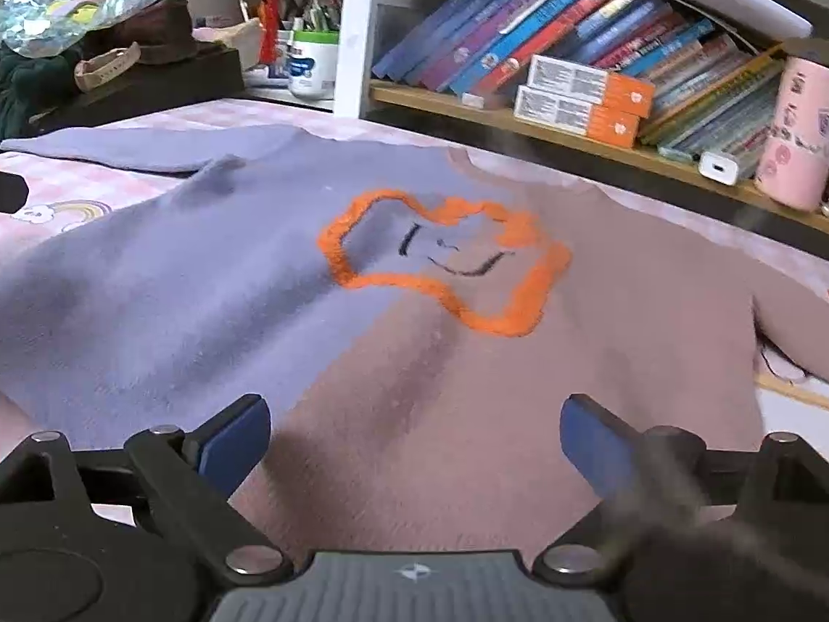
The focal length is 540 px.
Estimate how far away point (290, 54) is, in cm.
74.9
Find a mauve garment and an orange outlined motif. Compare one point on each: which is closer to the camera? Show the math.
Mauve garment: at (413, 305), depth ≈ 25.3 cm
Orange outlined motif: at (521, 231), depth ≈ 37.6 cm
Compare the depths: 25.3 < 37.6
Closer to the camera: mauve garment
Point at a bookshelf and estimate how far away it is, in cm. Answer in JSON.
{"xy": [384, 93], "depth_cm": 66.6}
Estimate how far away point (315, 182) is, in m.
0.398
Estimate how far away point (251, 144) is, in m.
0.473
